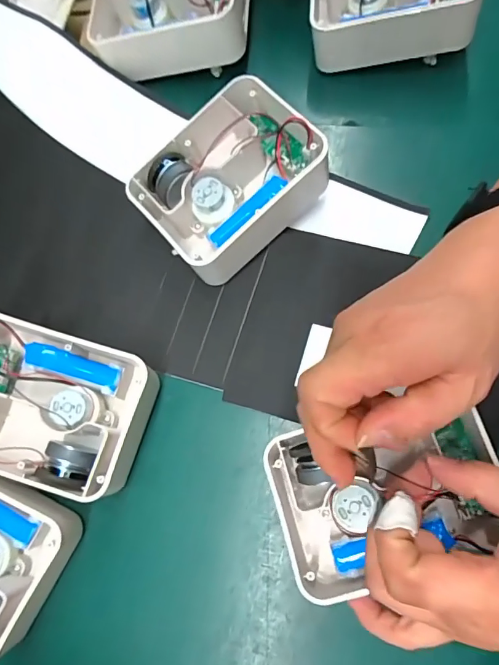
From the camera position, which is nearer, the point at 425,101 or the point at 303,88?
the point at 425,101

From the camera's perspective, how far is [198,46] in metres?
0.385

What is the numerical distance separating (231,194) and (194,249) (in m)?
0.051

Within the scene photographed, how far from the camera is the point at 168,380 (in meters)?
0.325

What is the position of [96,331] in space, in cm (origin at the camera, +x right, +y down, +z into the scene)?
(-12.0, 0.4, 35.1)

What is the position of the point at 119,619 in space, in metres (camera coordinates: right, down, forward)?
(-0.092, 0.207, 0.286)

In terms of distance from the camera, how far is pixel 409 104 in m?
0.383

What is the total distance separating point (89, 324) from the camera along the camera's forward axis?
35.1 centimetres

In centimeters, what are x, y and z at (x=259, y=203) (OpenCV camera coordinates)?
(0.8, -8.7, 32.1)

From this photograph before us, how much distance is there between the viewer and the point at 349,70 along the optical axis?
0.395 metres

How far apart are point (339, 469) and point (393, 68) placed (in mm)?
344

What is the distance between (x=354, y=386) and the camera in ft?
0.606

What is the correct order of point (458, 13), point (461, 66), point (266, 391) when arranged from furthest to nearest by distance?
1. point (461, 66)
2. point (458, 13)
3. point (266, 391)

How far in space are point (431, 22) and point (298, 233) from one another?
0.605 ft

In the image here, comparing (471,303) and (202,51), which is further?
(202,51)

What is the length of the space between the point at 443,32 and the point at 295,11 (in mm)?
146

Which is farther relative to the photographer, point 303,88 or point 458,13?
point 303,88

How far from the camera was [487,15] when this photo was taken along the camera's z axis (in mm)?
412

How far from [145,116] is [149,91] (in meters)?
0.019

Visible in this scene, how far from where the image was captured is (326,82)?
0.406 m

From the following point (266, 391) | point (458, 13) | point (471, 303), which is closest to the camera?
point (471, 303)

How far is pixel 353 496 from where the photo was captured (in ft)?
0.792

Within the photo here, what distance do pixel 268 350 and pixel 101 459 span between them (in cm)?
13.9
